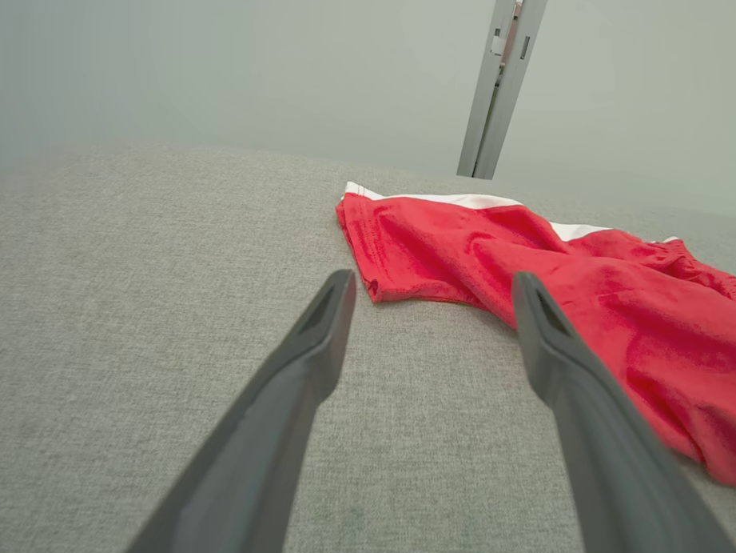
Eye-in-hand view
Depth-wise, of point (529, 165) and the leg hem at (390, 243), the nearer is the leg hem at (390, 243).
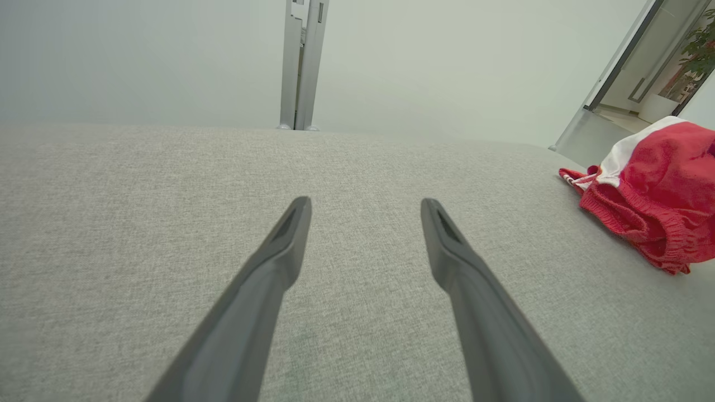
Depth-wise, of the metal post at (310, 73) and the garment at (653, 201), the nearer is the garment.
